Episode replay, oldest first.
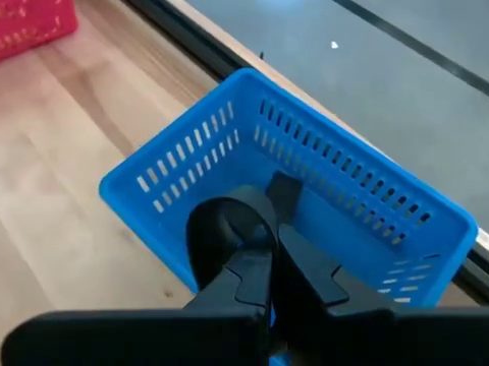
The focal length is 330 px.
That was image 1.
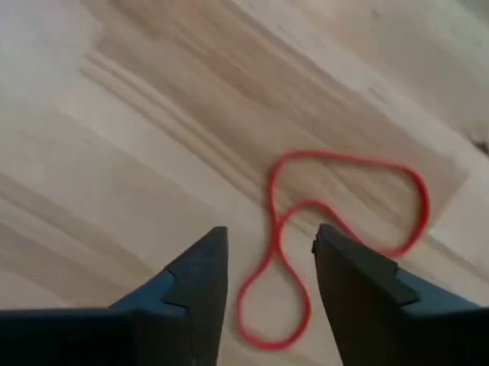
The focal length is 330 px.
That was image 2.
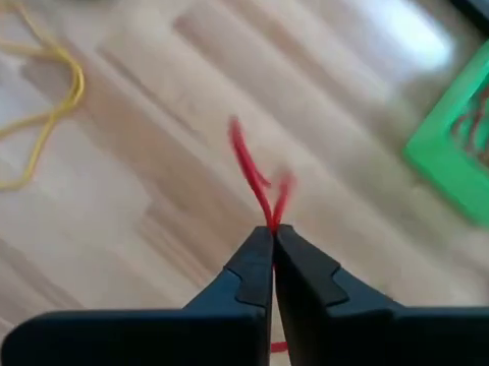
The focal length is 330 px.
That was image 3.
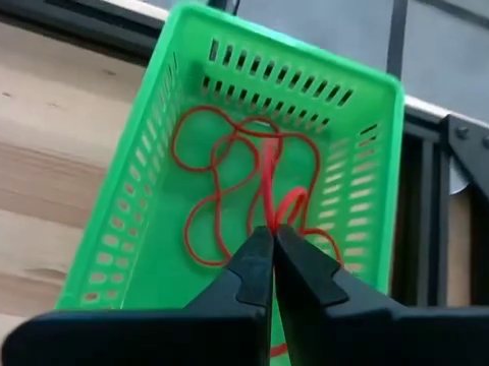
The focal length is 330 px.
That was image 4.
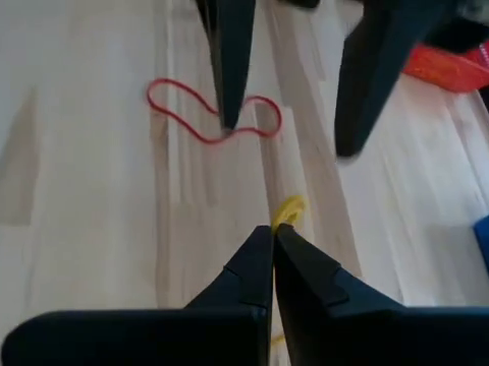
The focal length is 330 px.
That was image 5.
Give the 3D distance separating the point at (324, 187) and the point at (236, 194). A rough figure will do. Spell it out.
four inches

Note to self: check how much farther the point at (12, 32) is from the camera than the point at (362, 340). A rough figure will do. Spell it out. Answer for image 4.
five inches

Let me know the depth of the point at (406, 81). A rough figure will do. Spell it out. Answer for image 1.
fifty-seven inches

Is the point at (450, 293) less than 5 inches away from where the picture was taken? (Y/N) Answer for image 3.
N

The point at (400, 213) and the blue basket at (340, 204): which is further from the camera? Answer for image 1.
the blue basket at (340, 204)

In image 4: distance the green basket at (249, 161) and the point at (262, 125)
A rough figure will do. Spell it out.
one inch

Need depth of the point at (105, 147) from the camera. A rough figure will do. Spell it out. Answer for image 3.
eight inches

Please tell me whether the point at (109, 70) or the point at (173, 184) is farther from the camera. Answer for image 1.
the point at (109, 70)

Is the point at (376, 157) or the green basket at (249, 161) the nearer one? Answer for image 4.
the point at (376, 157)

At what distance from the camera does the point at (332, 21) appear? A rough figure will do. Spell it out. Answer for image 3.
ten inches

